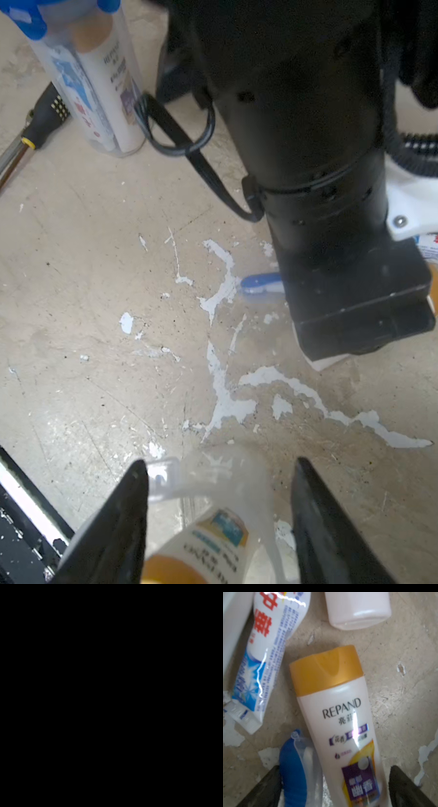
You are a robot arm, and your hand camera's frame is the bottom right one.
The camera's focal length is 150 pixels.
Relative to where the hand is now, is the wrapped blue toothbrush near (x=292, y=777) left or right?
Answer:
Left
